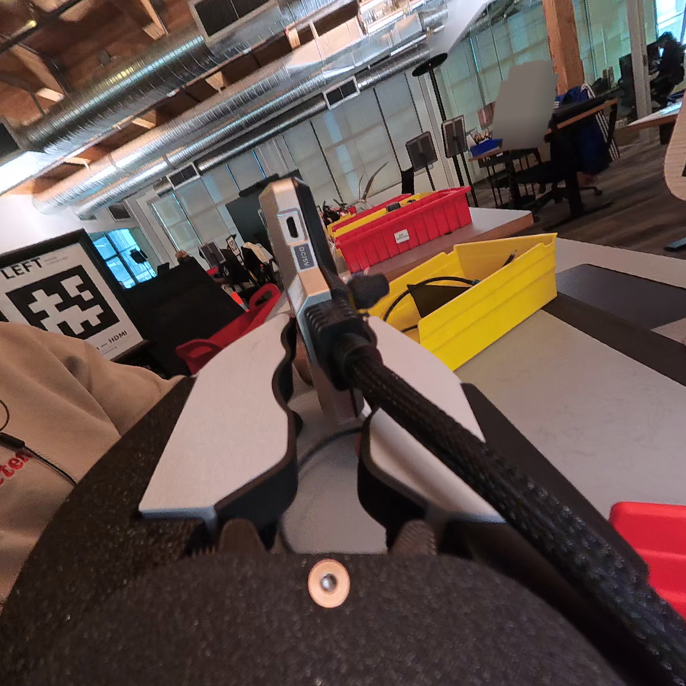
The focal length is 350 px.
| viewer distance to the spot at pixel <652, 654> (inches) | 2 |
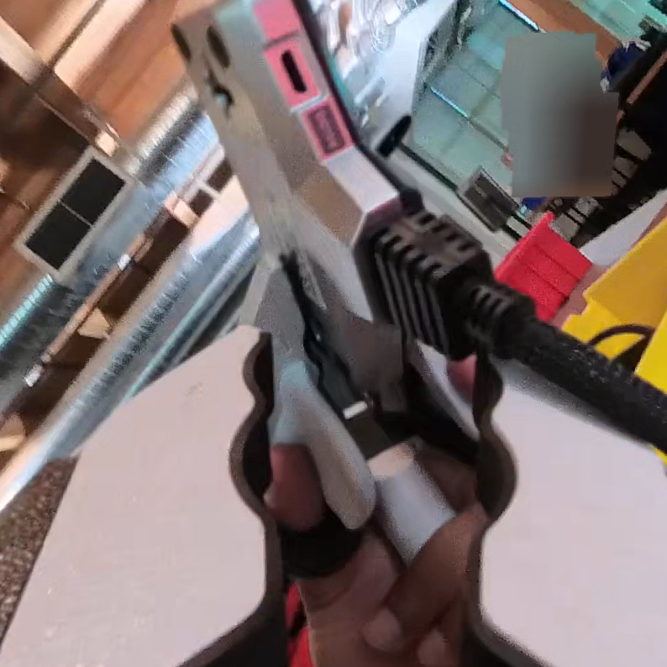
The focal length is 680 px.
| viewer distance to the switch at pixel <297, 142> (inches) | 5 |
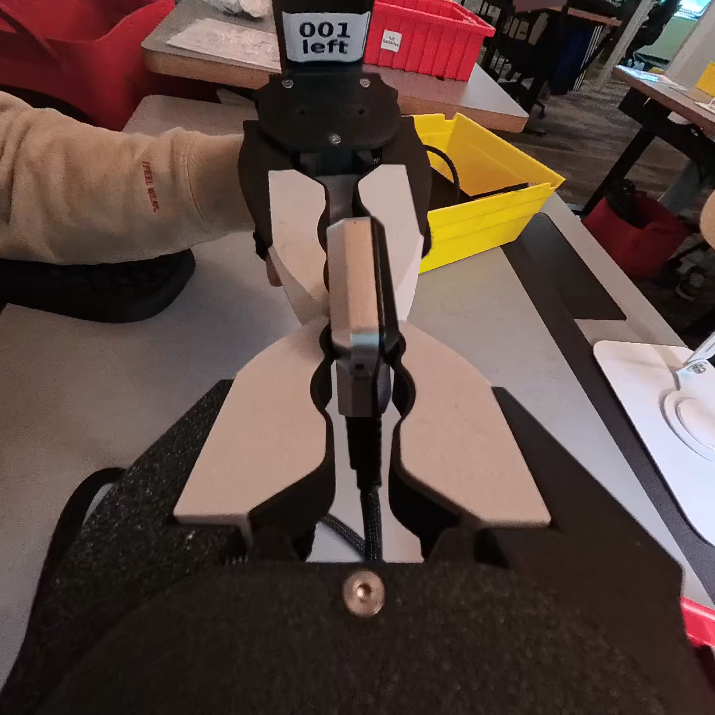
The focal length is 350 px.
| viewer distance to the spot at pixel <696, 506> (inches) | 12 |
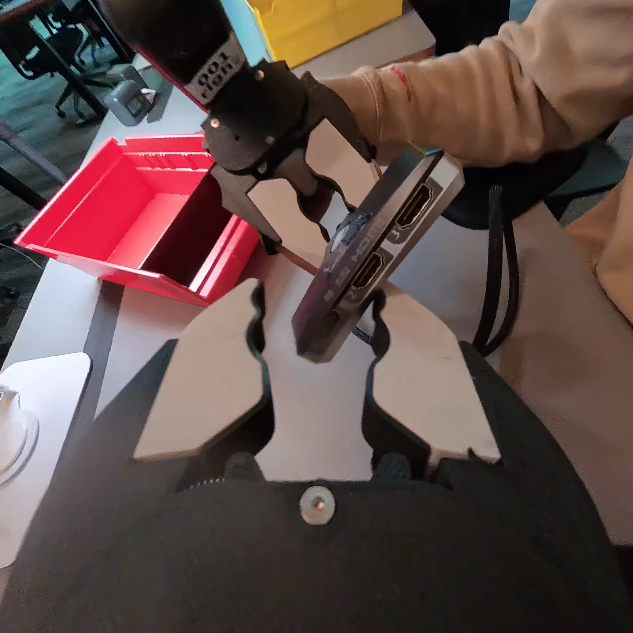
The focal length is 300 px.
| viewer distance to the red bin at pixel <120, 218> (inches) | 19 |
